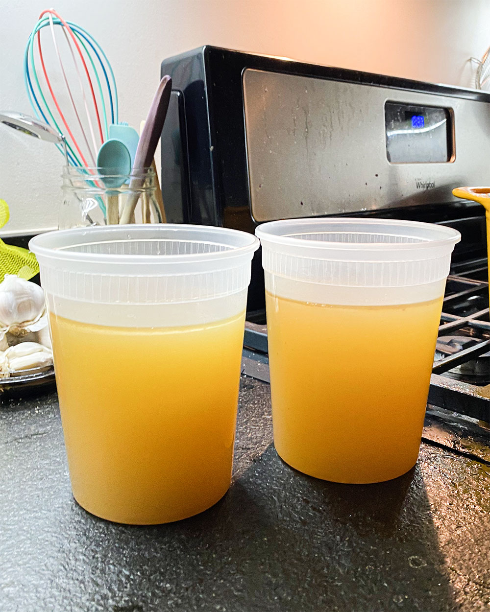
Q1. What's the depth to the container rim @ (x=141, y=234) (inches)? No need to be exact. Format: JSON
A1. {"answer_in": 19}

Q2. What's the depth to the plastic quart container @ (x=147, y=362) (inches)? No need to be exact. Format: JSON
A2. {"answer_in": 16}

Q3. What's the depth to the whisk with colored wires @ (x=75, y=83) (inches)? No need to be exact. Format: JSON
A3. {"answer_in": 29}

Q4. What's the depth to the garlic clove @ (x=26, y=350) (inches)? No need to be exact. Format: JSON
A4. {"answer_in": 22}

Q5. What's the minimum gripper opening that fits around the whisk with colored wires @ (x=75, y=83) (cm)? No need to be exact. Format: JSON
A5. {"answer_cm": 8}

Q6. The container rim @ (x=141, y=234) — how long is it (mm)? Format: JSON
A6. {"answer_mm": 124}

